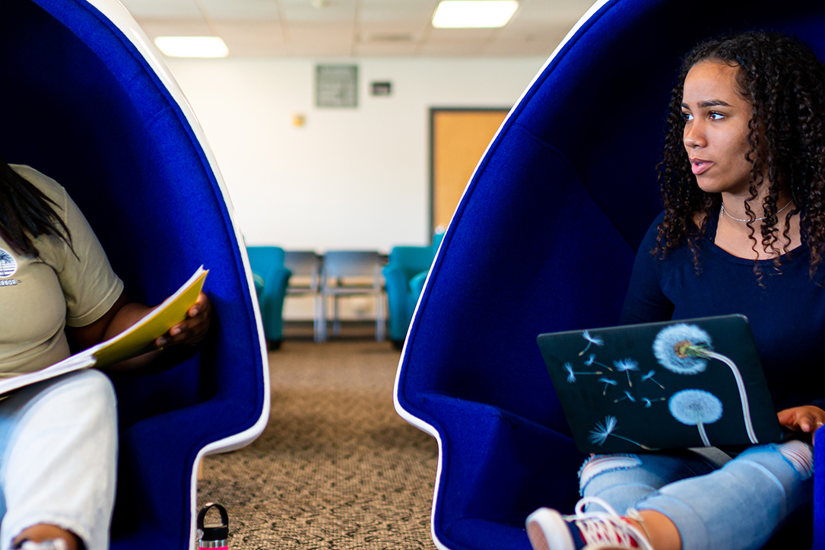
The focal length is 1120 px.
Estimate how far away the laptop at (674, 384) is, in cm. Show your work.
Endpoints: (557, 395), (764, 375)
True size ≈ 27.4 cm
Apparent size = √((764 − 557)² + (395 − 375)²) = 208 px
Distance = focal length × true size ÷ apparent size = 1120 × 27.4 ÷ 208 = 147.5 cm
